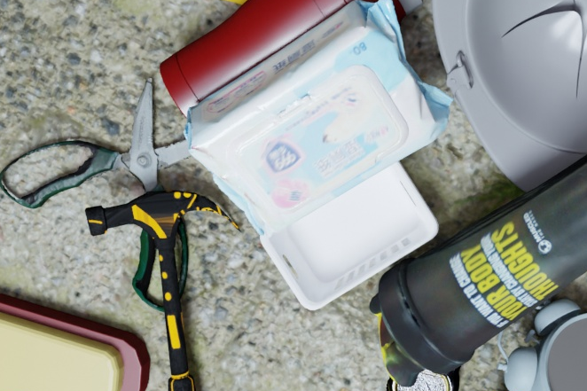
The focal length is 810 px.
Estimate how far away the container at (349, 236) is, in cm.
66.9
